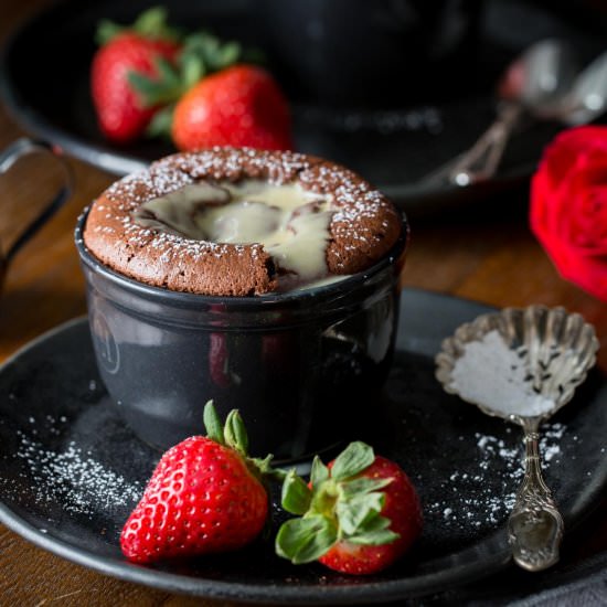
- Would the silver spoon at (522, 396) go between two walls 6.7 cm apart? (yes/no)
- yes
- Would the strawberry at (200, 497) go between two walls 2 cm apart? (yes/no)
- no
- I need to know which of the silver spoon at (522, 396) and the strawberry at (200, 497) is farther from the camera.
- the silver spoon
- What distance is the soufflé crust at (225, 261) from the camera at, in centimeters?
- 43.6 cm
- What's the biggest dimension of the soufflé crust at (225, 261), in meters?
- 0.087 m
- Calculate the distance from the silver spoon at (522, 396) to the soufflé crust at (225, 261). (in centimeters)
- 10.7 cm
